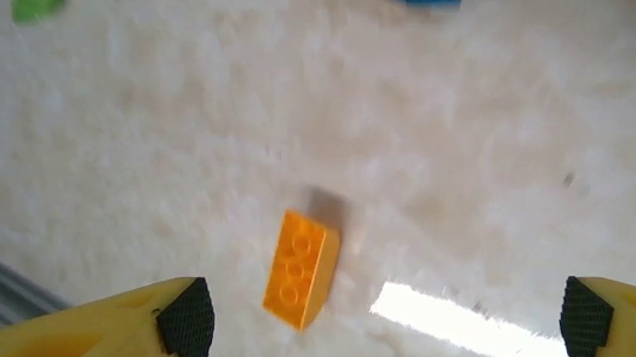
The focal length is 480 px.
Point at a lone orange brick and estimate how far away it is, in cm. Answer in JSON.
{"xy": [302, 268], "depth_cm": 27.3}
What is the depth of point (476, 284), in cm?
24.6
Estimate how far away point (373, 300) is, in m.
0.27
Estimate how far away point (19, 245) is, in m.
0.46
